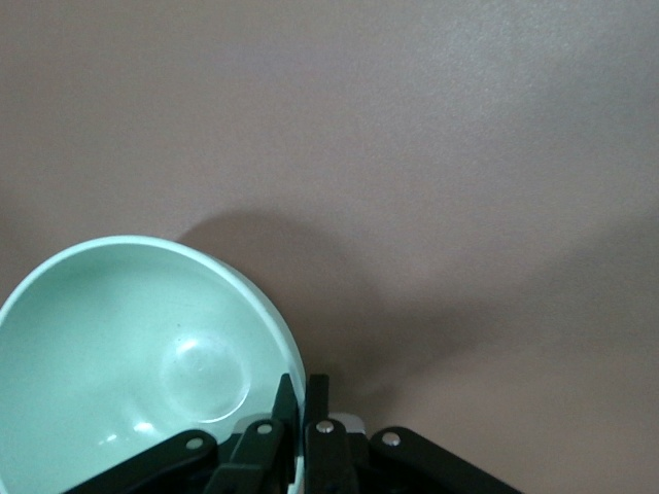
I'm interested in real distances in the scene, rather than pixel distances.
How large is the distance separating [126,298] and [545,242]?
0.601 feet

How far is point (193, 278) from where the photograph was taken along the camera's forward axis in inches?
6.89

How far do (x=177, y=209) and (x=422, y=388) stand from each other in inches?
5.77

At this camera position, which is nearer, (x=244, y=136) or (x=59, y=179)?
(x=244, y=136)

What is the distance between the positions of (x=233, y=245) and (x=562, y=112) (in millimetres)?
155

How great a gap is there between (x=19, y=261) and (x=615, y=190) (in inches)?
11.71

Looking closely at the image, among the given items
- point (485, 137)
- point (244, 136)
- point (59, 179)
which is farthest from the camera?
point (59, 179)

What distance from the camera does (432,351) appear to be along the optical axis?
7.16 inches

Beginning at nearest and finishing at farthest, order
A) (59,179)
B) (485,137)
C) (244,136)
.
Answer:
(485,137) < (244,136) < (59,179)

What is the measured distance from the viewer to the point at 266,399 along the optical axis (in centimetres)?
18.4

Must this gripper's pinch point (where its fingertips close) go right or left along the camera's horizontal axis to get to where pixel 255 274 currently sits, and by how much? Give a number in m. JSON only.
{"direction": "left", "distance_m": 0.026}

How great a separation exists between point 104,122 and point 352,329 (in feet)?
0.531

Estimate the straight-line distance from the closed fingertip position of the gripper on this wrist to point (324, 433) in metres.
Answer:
0.051

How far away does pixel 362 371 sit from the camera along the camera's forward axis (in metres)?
0.189

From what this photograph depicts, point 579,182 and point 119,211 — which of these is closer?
point 579,182

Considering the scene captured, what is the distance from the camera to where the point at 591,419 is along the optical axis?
0.564 feet

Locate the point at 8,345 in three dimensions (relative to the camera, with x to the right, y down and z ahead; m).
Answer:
(-0.124, 0.037, 0.151)

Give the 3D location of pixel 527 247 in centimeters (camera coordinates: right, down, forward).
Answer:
(8.3, 0.0, 16.9)

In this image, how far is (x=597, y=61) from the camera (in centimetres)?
15.5

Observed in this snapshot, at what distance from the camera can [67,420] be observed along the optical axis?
0.571ft

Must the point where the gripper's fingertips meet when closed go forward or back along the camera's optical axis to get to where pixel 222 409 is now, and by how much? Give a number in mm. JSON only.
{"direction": "forward", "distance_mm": 30}

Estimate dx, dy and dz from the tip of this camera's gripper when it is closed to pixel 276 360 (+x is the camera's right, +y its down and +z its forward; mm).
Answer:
(-14, -10, 14)

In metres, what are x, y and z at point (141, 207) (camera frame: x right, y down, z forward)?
(-0.097, -0.021, 0.202)

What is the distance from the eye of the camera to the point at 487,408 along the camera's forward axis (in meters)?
0.180

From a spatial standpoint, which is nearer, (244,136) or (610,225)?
(610,225)

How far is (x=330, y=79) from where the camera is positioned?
0.578 feet

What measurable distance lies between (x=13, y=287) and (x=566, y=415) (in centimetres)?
29.2
